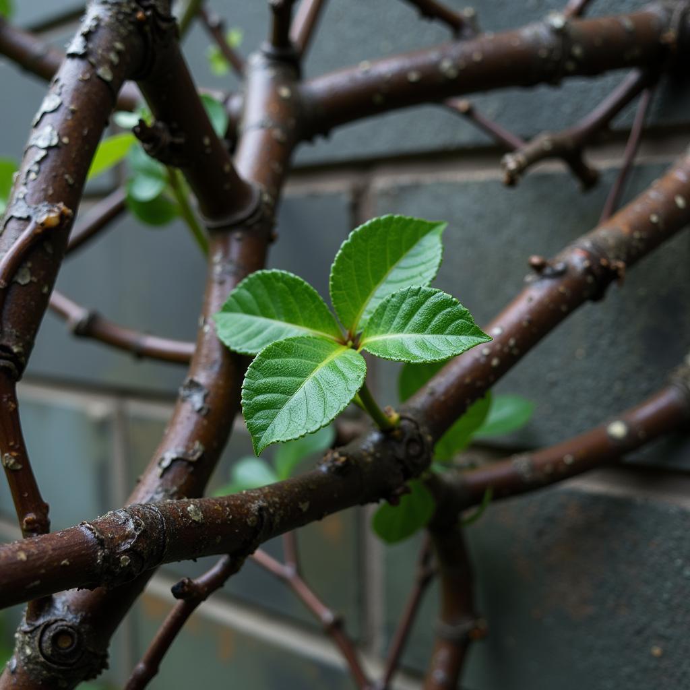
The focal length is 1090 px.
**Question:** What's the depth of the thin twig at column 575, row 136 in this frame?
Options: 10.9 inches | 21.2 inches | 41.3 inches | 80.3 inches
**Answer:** 21.2 inches

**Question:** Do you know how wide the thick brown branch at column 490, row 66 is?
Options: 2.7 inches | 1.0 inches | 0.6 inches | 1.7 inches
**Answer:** 1.0 inches

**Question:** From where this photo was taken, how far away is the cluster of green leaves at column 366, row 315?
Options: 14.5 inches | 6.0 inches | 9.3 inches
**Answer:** 14.5 inches

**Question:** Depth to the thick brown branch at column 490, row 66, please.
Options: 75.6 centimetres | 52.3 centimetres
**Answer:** 52.3 centimetres

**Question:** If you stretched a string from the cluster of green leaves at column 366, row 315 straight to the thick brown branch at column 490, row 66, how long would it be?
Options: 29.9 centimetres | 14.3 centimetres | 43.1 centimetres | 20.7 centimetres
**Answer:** 20.7 centimetres

